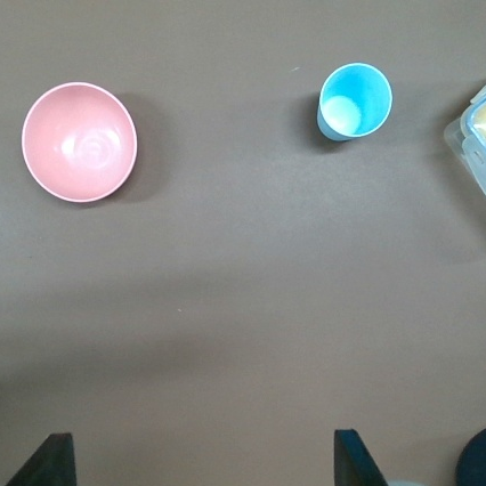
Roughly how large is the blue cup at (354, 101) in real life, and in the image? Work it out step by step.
Actual size ≈ 8.7 cm
Opposite edges: (354, 64), (354, 137)
Size in the image = 137 - 64 = 73 px
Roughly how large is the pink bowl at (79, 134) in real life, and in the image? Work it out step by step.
Actual size ≈ 13.6 cm
Opposite edges: (79, 82), (79, 201)
Size in the image = 201 - 82 = 119 px
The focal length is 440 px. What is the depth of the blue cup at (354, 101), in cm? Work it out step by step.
Distance from the camera = focal length × actual size / size in the image = 440 × 8.7 / 73 = 52.4 cm
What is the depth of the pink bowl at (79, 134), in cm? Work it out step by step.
Distance from the camera = focal length × actual size / size in the image = 440 × 13.6 / 119 = 50.3 cm
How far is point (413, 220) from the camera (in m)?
0.56
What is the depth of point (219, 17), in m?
0.53
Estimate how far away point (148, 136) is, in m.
0.55
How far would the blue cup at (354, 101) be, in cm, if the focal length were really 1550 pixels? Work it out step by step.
Distance from the camera = focal length × actual size / size in the image = 1550 × 8.7 / 73 = 184.7 cm
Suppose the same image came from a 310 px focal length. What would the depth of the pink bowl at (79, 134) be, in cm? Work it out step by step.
Distance from the camera = focal length × actual size / size in the image = 310 × 13.6 / 119 = 35.4 cm
